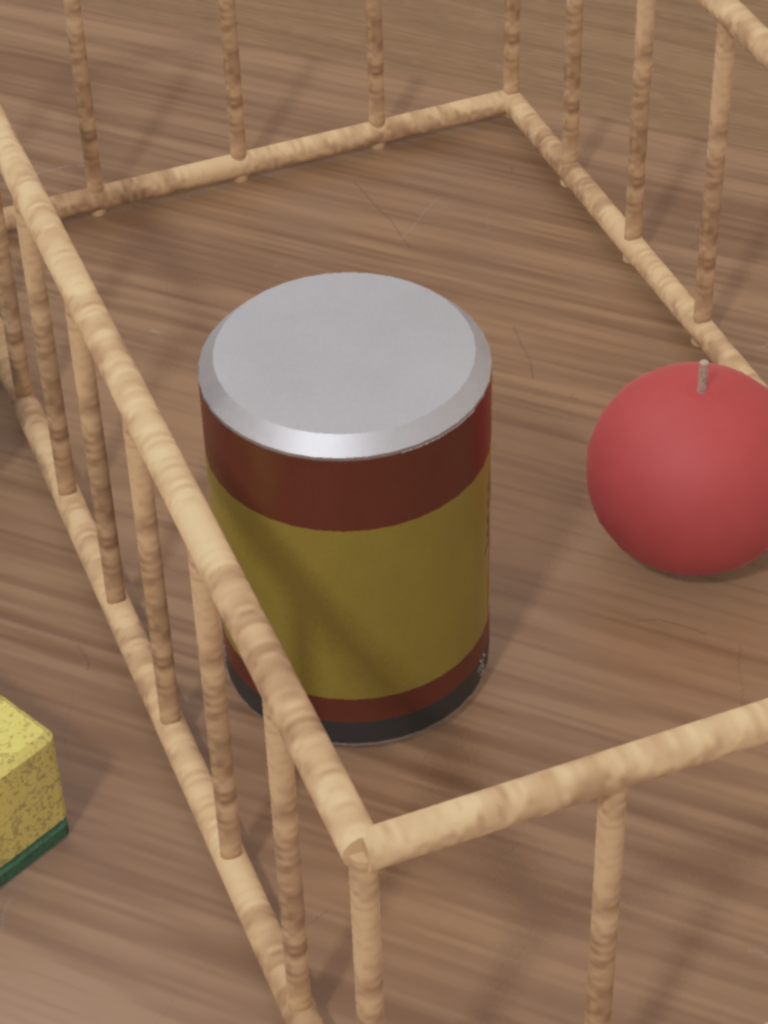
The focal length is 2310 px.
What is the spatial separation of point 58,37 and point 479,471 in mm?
402

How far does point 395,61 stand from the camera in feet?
8.271

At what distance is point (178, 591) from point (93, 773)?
2.86 inches

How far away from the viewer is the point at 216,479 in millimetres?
585

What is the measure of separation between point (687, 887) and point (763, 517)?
0.368 ft

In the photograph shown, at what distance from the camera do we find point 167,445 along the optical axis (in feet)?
1.730

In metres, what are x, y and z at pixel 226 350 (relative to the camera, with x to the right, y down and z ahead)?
(-0.040, -0.041, 0.579)

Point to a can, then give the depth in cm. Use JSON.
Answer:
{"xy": [357, 494], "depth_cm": 56.1}

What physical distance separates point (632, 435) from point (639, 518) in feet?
0.076

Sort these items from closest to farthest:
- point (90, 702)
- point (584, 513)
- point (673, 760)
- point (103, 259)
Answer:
point (673, 760) → point (90, 702) → point (584, 513) → point (103, 259)

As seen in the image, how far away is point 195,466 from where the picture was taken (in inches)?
28.15

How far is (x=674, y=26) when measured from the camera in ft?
8.408

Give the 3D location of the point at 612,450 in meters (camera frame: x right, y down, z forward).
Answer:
(0.064, -0.017, 0.648)

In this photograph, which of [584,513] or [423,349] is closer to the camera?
[423,349]

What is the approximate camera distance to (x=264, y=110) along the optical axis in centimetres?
86.7

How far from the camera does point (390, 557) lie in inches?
22.72

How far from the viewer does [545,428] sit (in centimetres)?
72.5

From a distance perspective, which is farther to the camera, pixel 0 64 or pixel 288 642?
pixel 0 64
